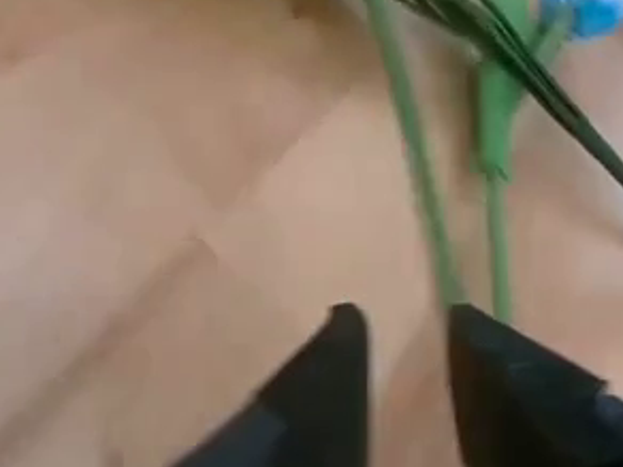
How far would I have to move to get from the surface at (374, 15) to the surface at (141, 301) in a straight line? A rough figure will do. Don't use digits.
Eleven centimetres
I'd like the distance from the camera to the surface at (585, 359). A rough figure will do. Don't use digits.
Eighteen centimetres
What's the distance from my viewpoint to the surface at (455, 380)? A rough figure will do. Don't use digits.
Ten centimetres
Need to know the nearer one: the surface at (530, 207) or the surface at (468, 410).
The surface at (468, 410)
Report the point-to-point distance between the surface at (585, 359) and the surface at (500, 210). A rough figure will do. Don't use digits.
Four centimetres
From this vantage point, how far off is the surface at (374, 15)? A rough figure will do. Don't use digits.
Nineteen centimetres
